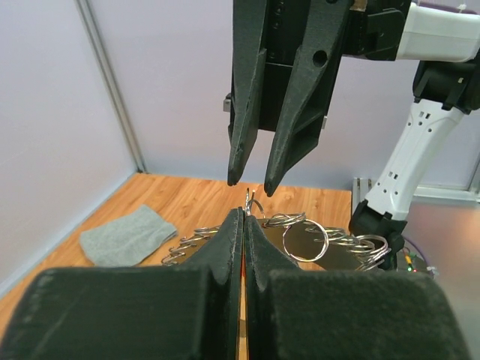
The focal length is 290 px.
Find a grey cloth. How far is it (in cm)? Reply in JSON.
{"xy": [124, 235], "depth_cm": 71.7}
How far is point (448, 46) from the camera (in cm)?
35.6
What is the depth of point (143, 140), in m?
1.003
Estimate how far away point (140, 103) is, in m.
0.922
